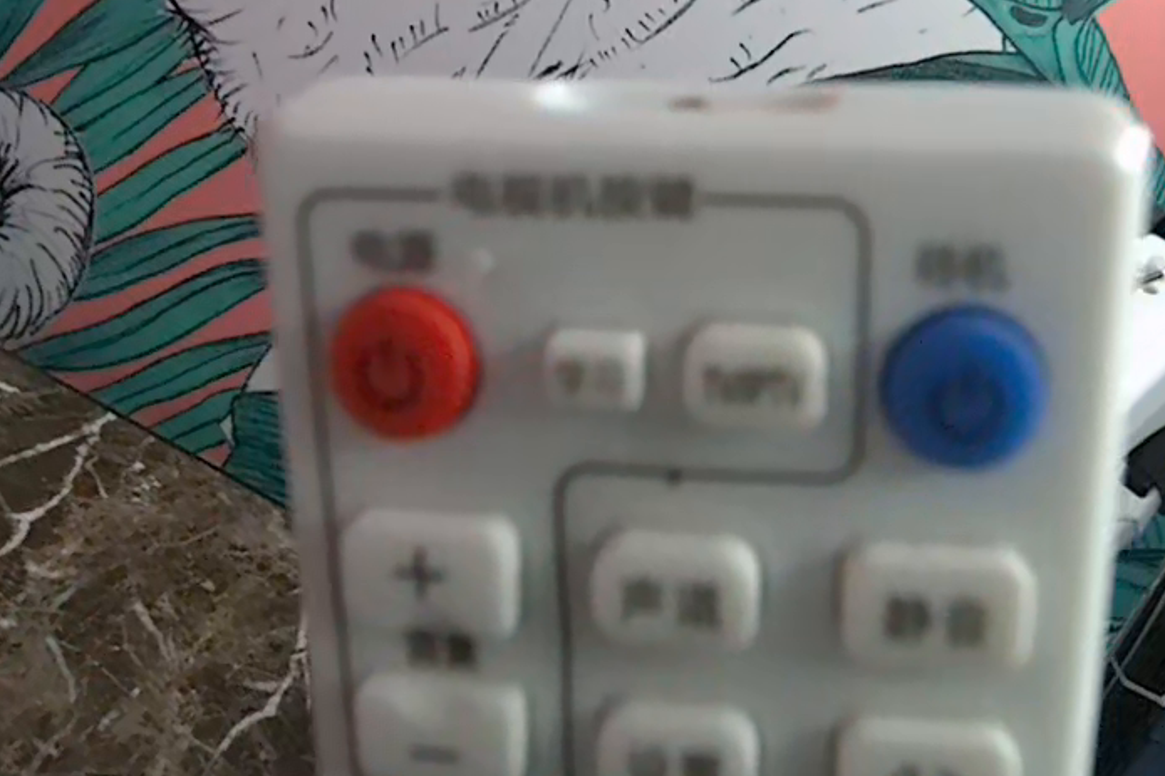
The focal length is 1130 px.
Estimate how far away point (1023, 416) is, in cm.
6.1
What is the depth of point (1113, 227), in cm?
5.9
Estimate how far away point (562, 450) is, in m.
0.06
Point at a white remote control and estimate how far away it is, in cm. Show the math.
Location: (699, 356)
Opposite edges: (312, 676), (1100, 676)
Span in pixels = 1100 - 312 = 788 px
Actual span: about 4.7 cm
Distance from the camera = focal length * actual span / span in pixels = 1130 * 4.7 / 788 = 6.7 cm
